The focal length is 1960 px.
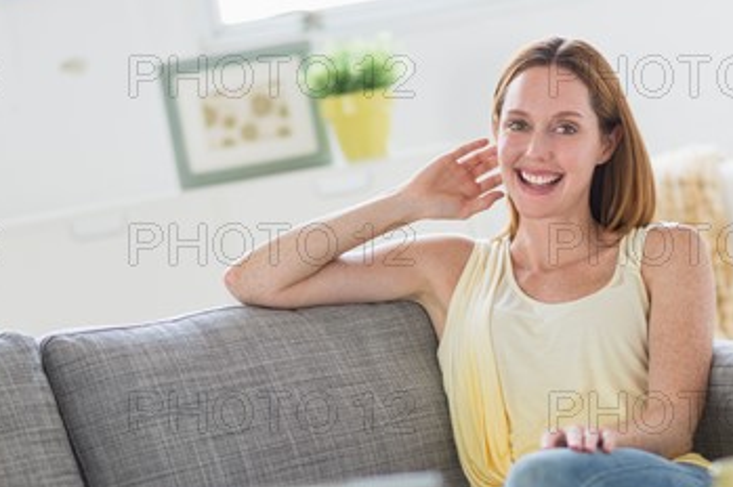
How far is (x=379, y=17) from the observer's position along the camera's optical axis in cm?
505

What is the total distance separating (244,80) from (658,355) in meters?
2.07

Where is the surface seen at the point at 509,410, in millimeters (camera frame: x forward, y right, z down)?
(2752, 200, 234)

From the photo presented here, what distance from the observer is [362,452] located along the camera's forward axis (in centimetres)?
273

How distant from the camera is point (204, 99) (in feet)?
15.2

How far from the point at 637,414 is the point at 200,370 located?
60cm

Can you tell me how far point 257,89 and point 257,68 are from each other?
0.05 m

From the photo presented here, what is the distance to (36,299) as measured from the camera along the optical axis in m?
4.40

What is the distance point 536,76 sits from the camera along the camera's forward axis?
2831 millimetres

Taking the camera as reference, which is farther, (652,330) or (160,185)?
(160,185)

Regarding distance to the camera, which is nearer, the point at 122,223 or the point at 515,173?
the point at 515,173

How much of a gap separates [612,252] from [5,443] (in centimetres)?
91

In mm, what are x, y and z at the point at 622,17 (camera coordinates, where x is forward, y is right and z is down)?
(5062, 656, -578)

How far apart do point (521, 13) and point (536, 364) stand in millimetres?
2421

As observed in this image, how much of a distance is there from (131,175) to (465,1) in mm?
972

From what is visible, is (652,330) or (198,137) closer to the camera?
(652,330)

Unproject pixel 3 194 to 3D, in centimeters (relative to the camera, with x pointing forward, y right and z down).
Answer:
(484, -90, -12)

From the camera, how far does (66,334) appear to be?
269 centimetres

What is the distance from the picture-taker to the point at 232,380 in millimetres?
2721

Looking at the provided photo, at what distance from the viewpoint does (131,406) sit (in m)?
2.63

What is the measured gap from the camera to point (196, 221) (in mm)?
4498
